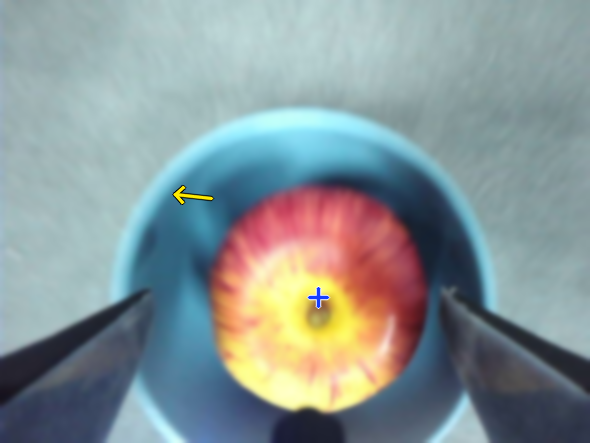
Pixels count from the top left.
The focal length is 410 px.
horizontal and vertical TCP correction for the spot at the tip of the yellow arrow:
Left by 4 centimeters, then up by 3 centimeters.
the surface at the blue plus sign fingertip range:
1 centimeter.
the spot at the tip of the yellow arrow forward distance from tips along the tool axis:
2 centimeters.
